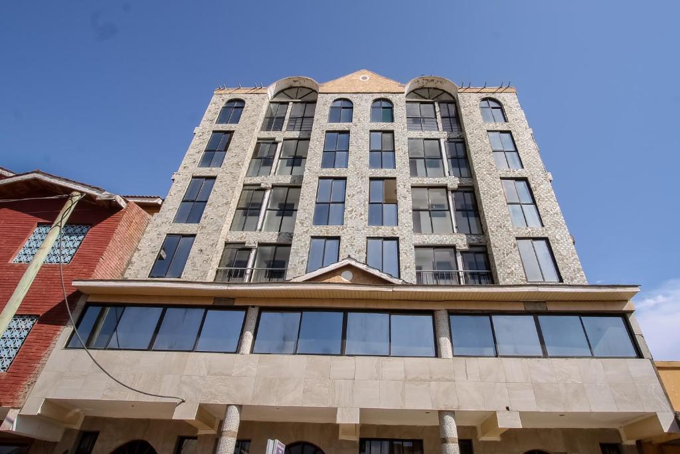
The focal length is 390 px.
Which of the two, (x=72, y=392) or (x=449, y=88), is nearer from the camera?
(x=72, y=392)

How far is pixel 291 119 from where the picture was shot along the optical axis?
26.7 meters

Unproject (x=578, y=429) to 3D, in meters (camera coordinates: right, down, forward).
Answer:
(8.85, 7.51, 14.33)

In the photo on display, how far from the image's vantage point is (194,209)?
21.0m

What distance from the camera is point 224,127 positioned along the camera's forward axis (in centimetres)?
2492

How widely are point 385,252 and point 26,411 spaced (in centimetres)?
1513

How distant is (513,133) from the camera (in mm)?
23672

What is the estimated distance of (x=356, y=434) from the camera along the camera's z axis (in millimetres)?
13477

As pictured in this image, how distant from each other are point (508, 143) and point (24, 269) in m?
25.7

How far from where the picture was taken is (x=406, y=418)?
13.7 meters

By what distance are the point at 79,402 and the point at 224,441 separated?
5697 mm

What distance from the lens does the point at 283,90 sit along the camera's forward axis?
2873 centimetres

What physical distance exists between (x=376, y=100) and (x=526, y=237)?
1356cm

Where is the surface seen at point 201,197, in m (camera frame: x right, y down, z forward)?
(-7.72, -1.63, 21.48)

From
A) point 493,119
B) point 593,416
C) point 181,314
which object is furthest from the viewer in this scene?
point 493,119

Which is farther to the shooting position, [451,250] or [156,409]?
[451,250]

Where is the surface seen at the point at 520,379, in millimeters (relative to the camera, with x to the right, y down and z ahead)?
(6193, 5204, 13188)

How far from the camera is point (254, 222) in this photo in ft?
70.5

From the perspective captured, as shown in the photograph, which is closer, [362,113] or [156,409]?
[156,409]

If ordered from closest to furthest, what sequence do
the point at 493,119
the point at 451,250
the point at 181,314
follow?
the point at 181,314
the point at 451,250
the point at 493,119

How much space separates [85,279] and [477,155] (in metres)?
20.6

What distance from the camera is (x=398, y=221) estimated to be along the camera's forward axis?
20.1m

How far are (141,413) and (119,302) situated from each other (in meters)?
4.40
